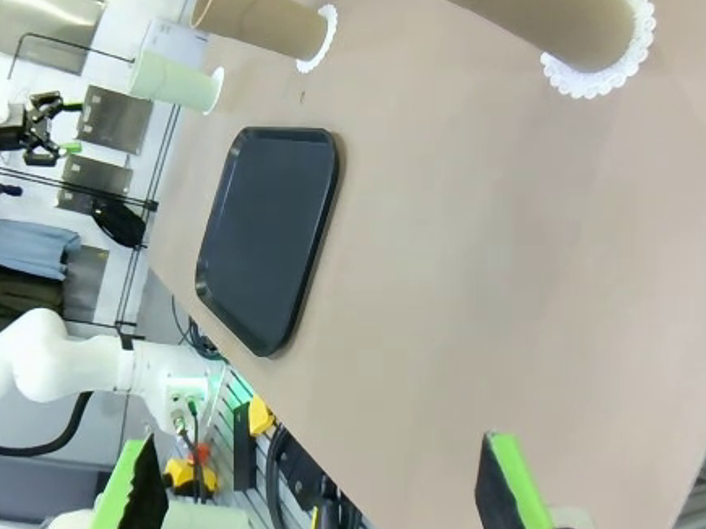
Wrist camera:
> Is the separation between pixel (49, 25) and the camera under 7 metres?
Yes
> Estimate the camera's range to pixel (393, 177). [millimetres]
531 millimetres
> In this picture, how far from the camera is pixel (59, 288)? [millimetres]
4003 millimetres
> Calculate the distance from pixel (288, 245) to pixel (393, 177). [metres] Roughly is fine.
0.18 metres
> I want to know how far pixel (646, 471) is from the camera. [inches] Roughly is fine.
11 inches
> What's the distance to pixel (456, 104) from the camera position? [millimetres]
477 millimetres
